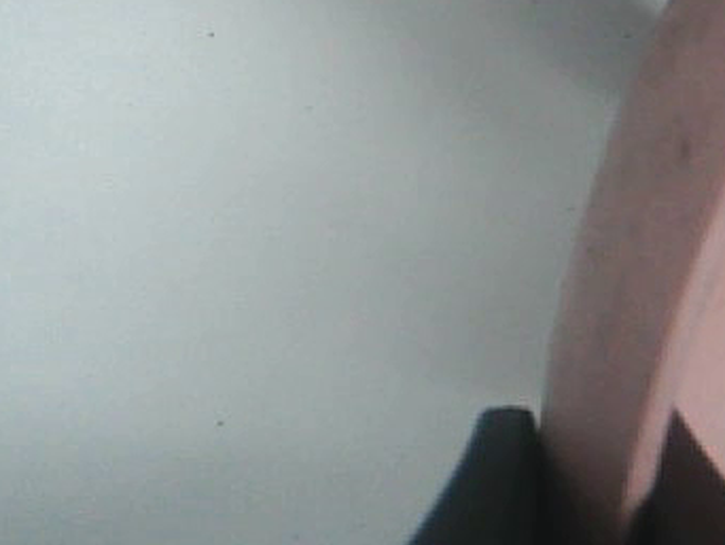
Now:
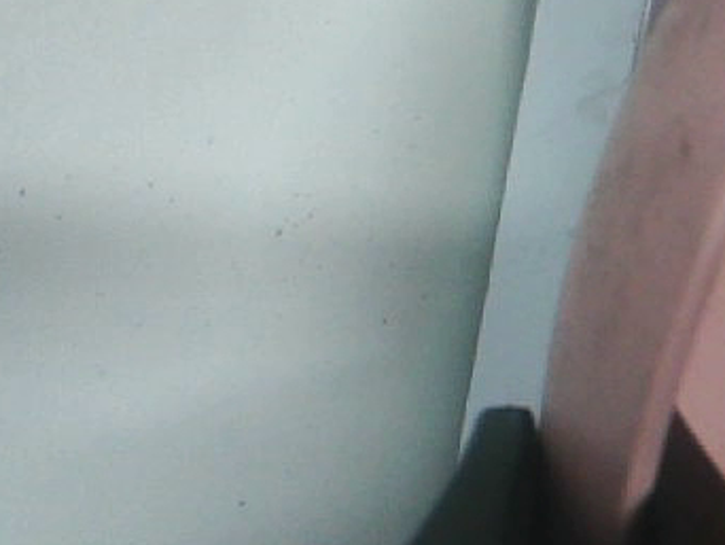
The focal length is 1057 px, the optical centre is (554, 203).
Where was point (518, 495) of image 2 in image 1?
on the gripper
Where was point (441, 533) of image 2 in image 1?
on the gripper
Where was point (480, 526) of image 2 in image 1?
on the gripper
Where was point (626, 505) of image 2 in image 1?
on the gripper
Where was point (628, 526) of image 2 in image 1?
on the gripper
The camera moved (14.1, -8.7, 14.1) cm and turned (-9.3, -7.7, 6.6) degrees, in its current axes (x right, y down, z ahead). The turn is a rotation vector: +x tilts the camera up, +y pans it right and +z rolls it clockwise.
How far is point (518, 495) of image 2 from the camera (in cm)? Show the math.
Same point in image 1: it moves with the camera, so can't triangulate
Depth: about 9.5 cm
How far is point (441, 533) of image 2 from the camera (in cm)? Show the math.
Same point in image 1: it moves with the camera, so can't triangulate
Depth: about 8.7 cm
